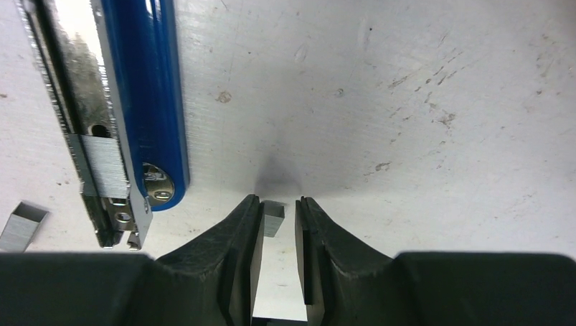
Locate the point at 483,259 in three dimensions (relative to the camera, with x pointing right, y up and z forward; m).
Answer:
(0.021, -0.010, 0.034)

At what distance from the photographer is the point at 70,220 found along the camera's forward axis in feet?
0.529

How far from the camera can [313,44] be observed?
10.5cm

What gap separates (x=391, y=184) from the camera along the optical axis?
0.504 ft

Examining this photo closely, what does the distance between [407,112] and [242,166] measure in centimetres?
7.4

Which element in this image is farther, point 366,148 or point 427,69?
point 366,148

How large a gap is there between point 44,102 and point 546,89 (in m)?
0.192

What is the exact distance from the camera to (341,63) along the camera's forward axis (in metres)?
0.110

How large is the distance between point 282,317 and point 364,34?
22.9cm

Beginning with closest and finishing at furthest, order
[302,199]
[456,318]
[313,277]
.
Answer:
[456,318] → [313,277] → [302,199]

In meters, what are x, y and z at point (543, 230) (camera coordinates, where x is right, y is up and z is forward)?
(0.153, -0.040, 0.187)

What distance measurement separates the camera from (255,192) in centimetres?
15.3

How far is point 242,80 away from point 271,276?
0.469 feet

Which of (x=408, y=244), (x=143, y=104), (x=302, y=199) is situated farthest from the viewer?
(x=408, y=244)

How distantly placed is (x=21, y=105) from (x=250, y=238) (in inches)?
3.93

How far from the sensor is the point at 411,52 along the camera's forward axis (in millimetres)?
108

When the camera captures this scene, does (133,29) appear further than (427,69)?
No

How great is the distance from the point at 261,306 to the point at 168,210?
12.7cm

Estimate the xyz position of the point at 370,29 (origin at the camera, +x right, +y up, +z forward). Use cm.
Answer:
(2.7, 4.4, 10.2)

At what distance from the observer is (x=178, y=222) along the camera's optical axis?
0.166 meters

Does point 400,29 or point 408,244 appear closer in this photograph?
point 400,29

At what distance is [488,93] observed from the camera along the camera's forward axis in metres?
0.121

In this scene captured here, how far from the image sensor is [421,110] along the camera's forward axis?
0.125 metres
